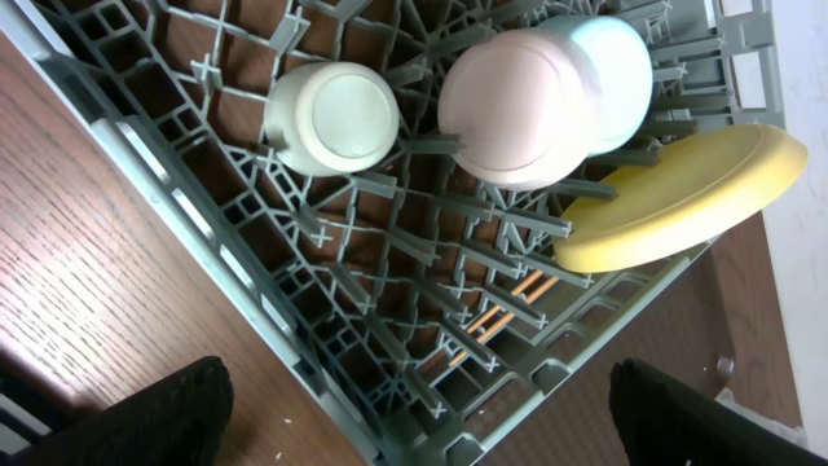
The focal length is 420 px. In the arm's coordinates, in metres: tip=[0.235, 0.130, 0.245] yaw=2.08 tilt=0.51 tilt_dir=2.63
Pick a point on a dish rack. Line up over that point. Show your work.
Dish rack: pixel (381, 266)
Where the gripper would land: (273, 220)
Error right in the image ~ 0.087 m
Error up in the image ~ -0.046 m
Image right, in the arm's axes = (cos(yaw), sin(yaw)) = (cos(2.08), sin(2.08)) = (-0.487, 0.873)
Image up, in the arm's axes = (-sin(yaw), cos(yaw)) = (-0.873, -0.487)
Move = error right * image right + error up * image up = 0.087 * (-0.487, 0.873) + (-0.046) * (-0.873, -0.487) = (-0.002, 0.098) m
New position = tip + move = (0.235, 0.130) + (-0.002, 0.098) = (0.233, 0.228) m
Distance to move = sqrt((-0.002)**2 + 0.098**2) = 0.098 m
Lined up to begin with (within 0.02 m)? 0.098 >= 0.02, so no
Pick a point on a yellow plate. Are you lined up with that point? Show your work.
Yellow plate: pixel (726, 170)
Where the gripper would land: (273, 220)
Error right in the image ~ 0.262 m
Error up in the image ~ 0.042 m
Image right, in the arm's axes = (cos(yaw), sin(yaw)) = (cos(2.08), sin(2.08)) = (-0.487, 0.873)
Image up, in the arm's axes = (-sin(yaw), cos(yaw)) = (-0.873, -0.487)
Move = error right * image right + error up * image up = 0.262 * (-0.487, 0.873) + 0.042 * (-0.873, -0.487) = (-0.164, 0.208) m
New position = tip + move = (0.235, 0.130) + (-0.164, 0.208) = (0.071, 0.338) m
Distance to move = sqrt((-0.164)**2 + 0.208**2) = 0.265 m
Lined up (within 0.02 m)? 0.265 >= 0.02, so no
